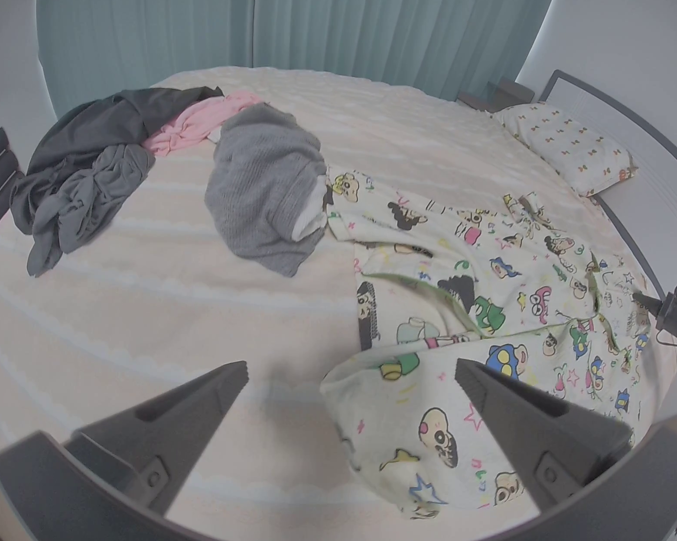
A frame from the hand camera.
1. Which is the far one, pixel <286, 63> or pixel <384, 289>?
Pixel <286, 63>.
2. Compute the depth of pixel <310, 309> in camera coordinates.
7.9 inches.
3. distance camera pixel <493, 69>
36.7 inches.
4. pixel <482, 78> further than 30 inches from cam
Yes.
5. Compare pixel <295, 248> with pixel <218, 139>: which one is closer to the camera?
Pixel <295, 248>.
